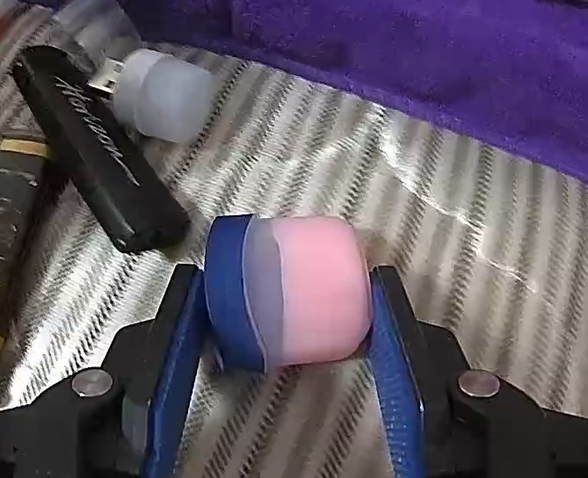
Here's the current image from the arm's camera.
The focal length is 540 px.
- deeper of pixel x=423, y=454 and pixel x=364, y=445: Pixel x=364, y=445.
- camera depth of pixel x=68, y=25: 140 millimeters.
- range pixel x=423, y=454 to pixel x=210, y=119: 113 millimeters.
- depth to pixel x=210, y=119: 152 millimeters.
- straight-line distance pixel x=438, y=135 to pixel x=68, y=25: 114 millimeters.
